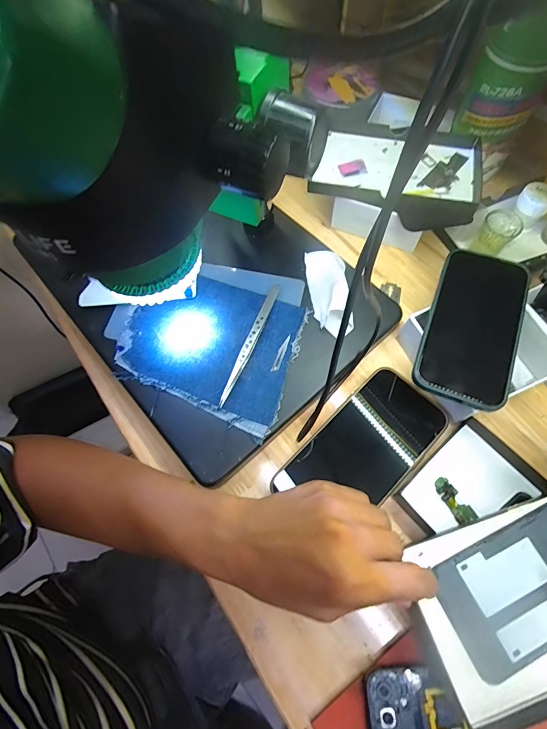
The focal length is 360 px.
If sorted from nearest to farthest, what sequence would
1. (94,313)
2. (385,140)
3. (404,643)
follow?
1. (404,643)
2. (94,313)
3. (385,140)

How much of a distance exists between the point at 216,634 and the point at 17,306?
59.2 centimetres

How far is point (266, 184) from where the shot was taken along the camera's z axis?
168 mm

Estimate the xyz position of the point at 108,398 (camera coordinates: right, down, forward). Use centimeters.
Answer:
(-16.4, 3.4, 35.6)

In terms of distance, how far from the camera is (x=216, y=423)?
1.052ft

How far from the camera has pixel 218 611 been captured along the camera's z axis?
0.383 metres

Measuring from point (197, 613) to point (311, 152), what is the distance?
17.82 inches

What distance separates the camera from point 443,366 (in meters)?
0.299

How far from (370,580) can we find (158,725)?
0.294 meters

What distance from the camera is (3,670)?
218 mm

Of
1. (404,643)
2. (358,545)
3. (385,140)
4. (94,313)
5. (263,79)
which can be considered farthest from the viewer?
(385,140)

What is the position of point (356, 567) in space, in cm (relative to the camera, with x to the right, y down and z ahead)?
(4.6, 11.3, 19.9)

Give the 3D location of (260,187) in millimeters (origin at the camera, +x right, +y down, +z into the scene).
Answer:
(-6, -83, 167)

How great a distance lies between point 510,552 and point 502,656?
66 millimetres

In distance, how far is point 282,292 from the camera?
14.51 inches

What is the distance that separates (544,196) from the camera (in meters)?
0.379

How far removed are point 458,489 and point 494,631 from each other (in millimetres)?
97

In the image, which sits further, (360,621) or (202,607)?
(202,607)

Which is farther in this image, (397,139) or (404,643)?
(397,139)

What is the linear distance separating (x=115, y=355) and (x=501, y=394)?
0.342 meters

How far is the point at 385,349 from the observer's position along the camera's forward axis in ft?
1.218

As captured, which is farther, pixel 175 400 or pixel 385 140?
pixel 385 140

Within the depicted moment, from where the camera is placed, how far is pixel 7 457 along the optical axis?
283mm
